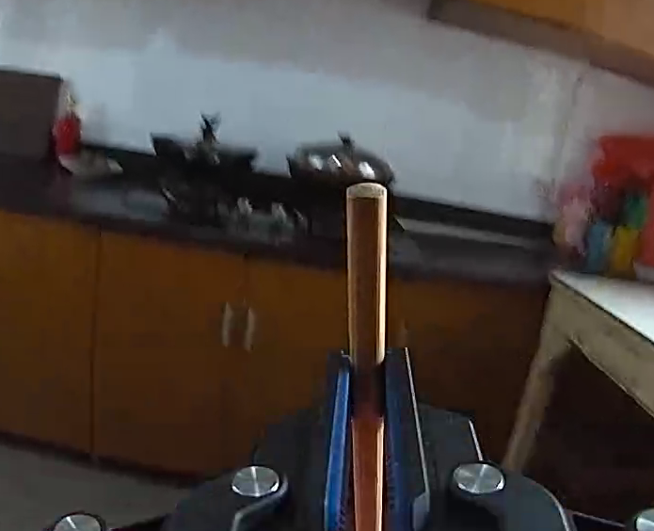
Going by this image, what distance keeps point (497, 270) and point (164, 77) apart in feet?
3.99

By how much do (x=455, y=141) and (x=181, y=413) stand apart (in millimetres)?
1239

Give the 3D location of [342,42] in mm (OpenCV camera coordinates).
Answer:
(46, -729, 1813)

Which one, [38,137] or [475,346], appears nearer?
[475,346]

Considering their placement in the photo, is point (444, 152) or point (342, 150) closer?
point (342, 150)

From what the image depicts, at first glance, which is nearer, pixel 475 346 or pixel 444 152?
pixel 475 346

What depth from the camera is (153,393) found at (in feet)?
4.78

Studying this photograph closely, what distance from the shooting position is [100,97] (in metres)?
1.80

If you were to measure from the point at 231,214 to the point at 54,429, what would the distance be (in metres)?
0.80

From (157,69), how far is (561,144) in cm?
143.2

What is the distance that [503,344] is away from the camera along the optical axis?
1478mm

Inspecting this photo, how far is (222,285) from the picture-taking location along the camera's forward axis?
1.39m

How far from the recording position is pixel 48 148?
1.75m

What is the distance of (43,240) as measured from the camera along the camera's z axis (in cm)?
133.6

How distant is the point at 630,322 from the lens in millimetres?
1027

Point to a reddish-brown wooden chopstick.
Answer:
[367, 288]

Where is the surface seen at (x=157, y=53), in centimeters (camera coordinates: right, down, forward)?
(-57.2, -69.2, 178.1)

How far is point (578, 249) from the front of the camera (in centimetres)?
189.2
